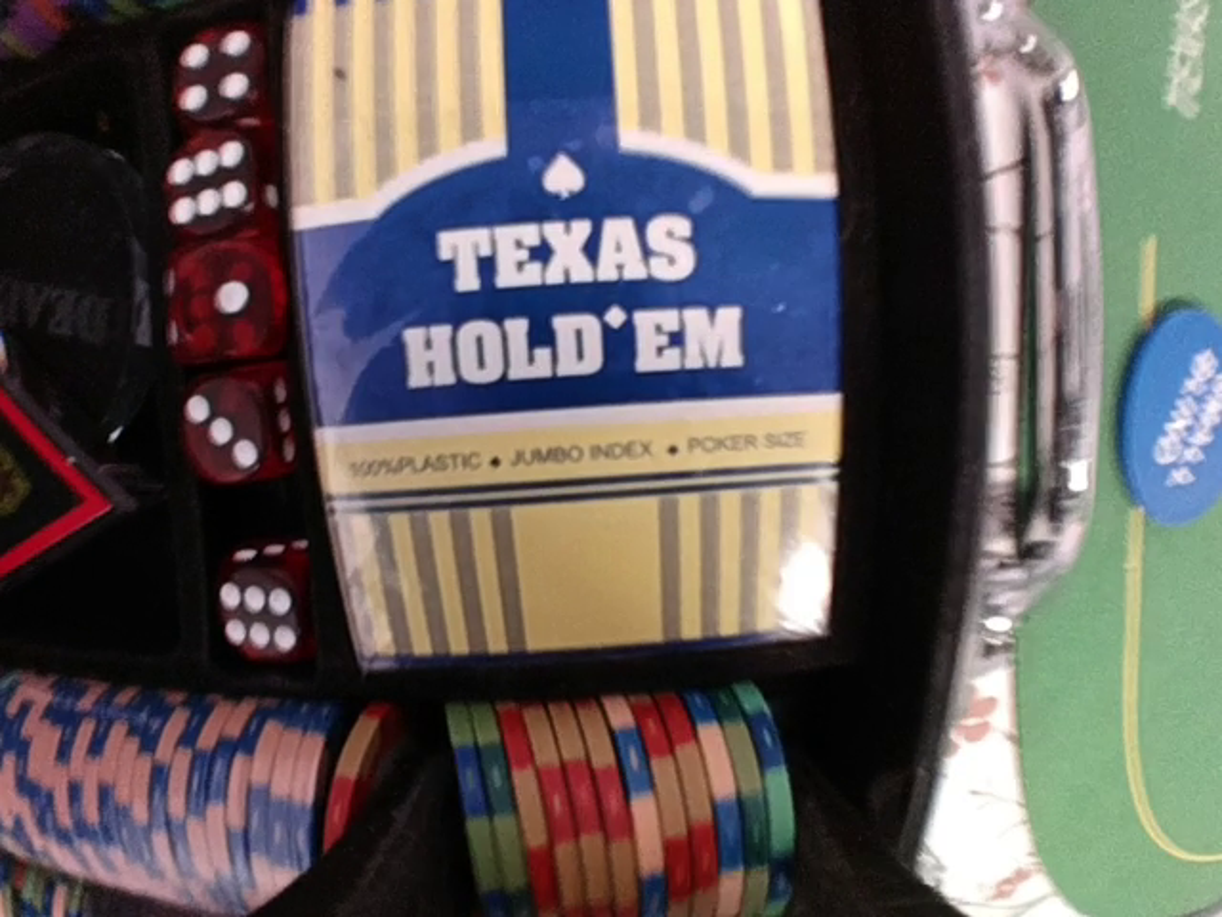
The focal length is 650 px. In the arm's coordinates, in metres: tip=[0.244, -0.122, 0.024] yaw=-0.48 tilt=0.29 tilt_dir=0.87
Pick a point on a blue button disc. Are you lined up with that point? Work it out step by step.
Blue button disc: pixel (1173, 390)
Spot straight below the gripper: (608, 779)
Error right in the picture ~ 0.121 m
Error up in the picture ~ 0.062 m
Picture right, in the arm's axes = (cos(yaw), sin(yaw)) = (cos(-0.48), sin(-0.48)) = (0.887, -0.462)
Picture up, in the arm's axes = (-sin(yaw), cos(yaw)) = (0.462, 0.887)
Move = error right * picture right + error up * picture up = 0.121 * (0.887, -0.462) + 0.062 * (0.462, 0.887) = (0.136, -0.001) m
New position = tip + move = (0.244, -0.122) + (0.136, -0.001) = (0.380, -0.123) m
Length of the move = sqrt(0.136**2 + (-0.001)**2) = 0.136 m
Lined up (within 0.02 m)? 0.136 >= 0.02, so no
